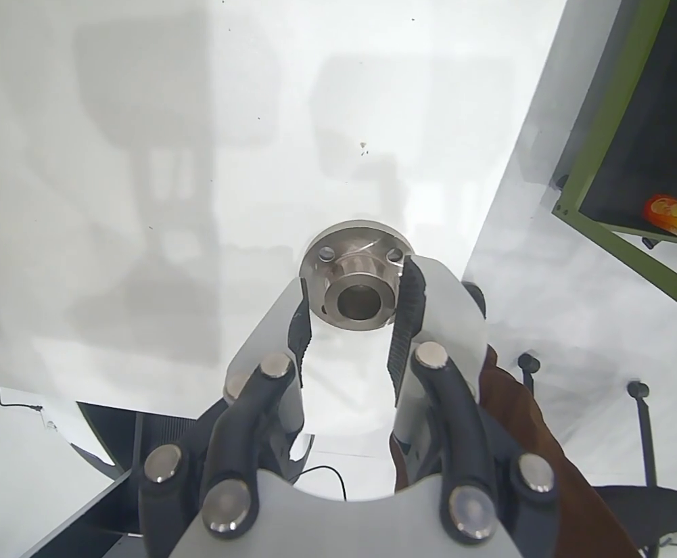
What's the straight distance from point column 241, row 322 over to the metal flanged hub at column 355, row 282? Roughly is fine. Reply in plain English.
The metal flanged hub at column 355, row 282 lies at a distance from point column 241, row 322 of about 8 centimeters.
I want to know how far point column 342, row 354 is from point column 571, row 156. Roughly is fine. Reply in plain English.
The real-world distance between point column 342, row 354 and point column 571, row 156 is approximately 76 centimeters.
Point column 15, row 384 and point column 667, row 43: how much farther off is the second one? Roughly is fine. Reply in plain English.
The distance from the camera to point column 667, row 43 exceeds that to point column 15, row 384 by 23 centimeters.
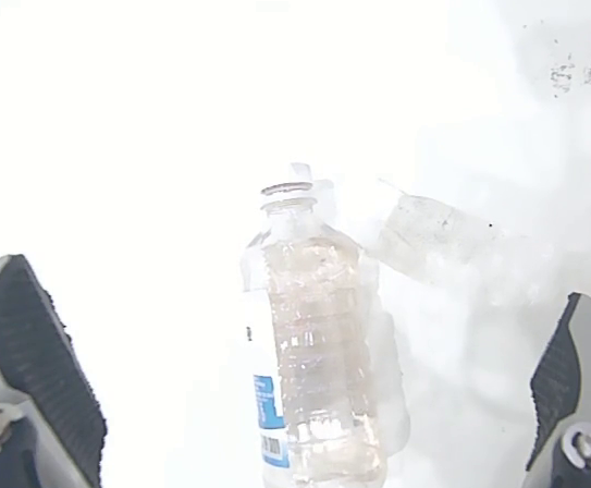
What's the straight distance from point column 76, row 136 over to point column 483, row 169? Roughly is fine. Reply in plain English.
Point column 483, row 169 lies at a distance from point column 76, row 136 of about 27 centimeters.
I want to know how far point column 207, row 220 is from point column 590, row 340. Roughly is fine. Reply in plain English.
The real-world distance between point column 207, row 220 and point column 590, row 340 is approximately 26 centimeters.
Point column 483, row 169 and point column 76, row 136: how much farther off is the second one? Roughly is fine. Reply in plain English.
The distance from the camera to point column 76, row 136 exceeds that to point column 483, row 169 by 8 centimeters.
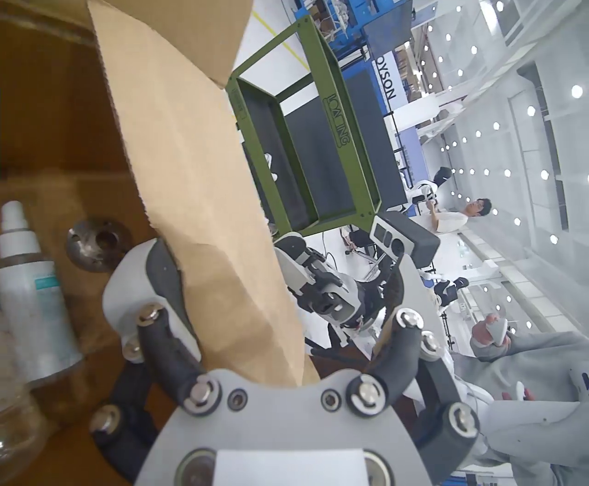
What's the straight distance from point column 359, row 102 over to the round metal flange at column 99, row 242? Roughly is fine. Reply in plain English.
The round metal flange at column 99, row 242 lies at a distance from point column 359, row 102 of about 137 centimeters.
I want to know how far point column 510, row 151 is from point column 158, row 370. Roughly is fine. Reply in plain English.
The real-world distance between point column 510, row 151 and point column 158, row 370 is approximately 693 centimeters.
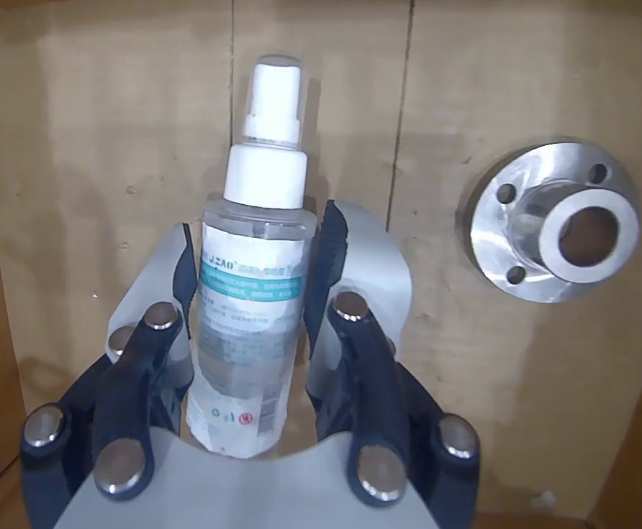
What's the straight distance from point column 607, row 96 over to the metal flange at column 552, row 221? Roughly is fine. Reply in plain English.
The metal flange at column 552, row 221 lies at a distance from point column 607, row 96 of about 5 centimeters.
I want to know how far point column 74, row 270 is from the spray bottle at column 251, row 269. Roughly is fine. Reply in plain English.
The real-world distance between point column 74, row 270 and the spray bottle at column 251, row 269 is approximately 9 centimeters.
